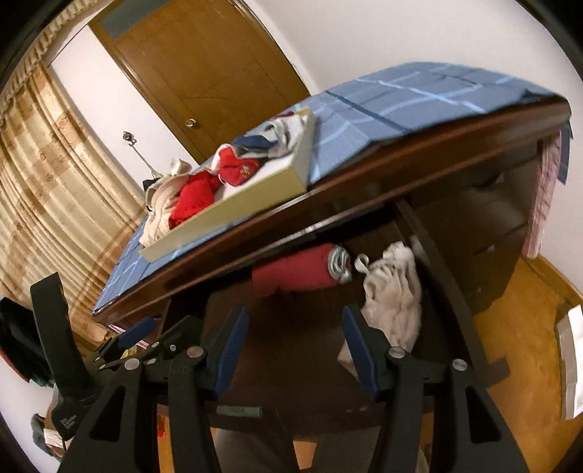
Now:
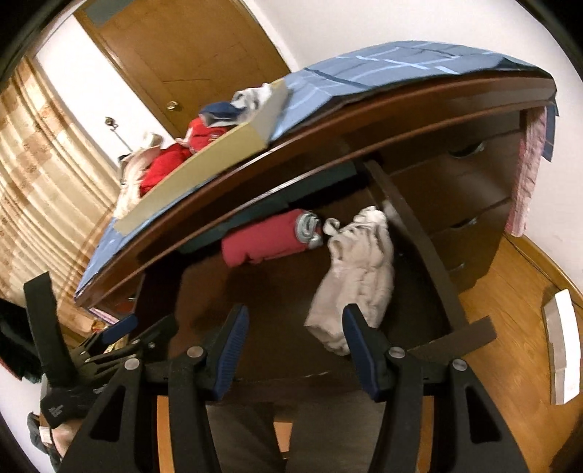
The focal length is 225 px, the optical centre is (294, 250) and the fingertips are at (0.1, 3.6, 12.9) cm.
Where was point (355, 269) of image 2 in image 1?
[388, 309]
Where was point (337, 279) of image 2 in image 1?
[371, 319]
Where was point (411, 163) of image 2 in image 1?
[436, 197]
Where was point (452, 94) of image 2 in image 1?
[480, 133]
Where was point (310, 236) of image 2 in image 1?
[341, 272]
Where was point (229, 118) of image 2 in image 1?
[259, 150]
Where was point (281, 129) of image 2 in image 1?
[319, 170]
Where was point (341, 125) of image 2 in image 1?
[379, 169]
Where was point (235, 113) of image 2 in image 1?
[267, 147]
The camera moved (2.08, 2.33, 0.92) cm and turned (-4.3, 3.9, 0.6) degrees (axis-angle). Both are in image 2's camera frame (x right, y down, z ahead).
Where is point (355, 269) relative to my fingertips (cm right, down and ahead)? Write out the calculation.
Match in image 1: (388, 309)
Lens distortion: too large to triangulate
Estimated depth ≈ 19.4 cm
Right of the camera ≈ 5.5 cm
Down from the camera ≈ 1.6 cm
From the fingertips = (right, down, depth) − fingertips = (5.5, 1.6, 19.4) − (0.1, 3.6, 12.9) = (5.4, -2.0, 6.5) cm
Is that point where the fingertips would close? no
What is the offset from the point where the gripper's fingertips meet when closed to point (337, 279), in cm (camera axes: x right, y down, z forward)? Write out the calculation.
Match in image 1: (371, 319)
Lens distortion: too large to triangulate
Estimated depth ≈ 20.0 cm
Right of the camera = (x − centre x) × depth / focal length = (337 − 294) × 20.0 / 225 = 3.8 cm
Down from the camera = (y − centre y) × depth / focal length = (279 − 250) × 20.0 / 225 = 2.6 cm
From the fingertips = (right, down, depth) − fingertips = (3.8, 2.6, 20.0) − (0.1, 3.6, 12.9) = (3.7, -1.0, 7.1) cm
Is that point where the fingertips would close? no
